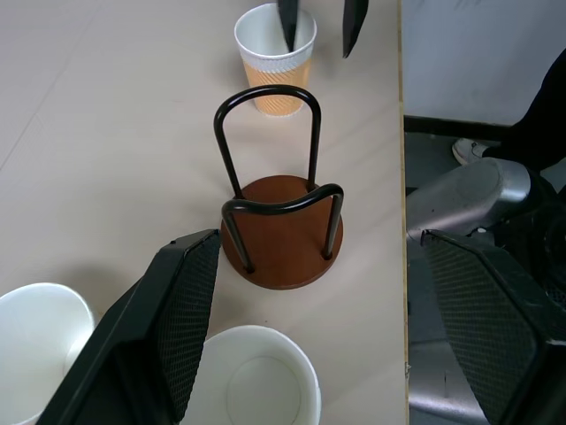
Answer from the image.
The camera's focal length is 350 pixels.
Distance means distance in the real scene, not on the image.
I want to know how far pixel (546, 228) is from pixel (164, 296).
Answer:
41.6 cm
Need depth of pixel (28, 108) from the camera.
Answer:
39.3 cm
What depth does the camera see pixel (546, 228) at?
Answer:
35.8 cm
